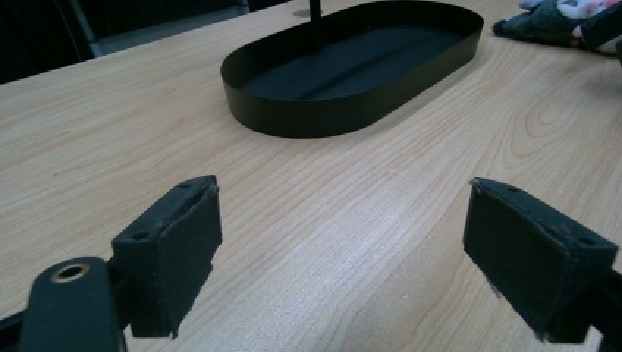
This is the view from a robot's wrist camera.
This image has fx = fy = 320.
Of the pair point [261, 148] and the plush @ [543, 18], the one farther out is the plush @ [543, 18].
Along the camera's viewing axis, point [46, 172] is 22.3 centimetres out.
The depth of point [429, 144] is 22.1 centimetres.
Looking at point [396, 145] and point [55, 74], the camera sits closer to point [396, 145].
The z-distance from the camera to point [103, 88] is 33.1 centimetres.
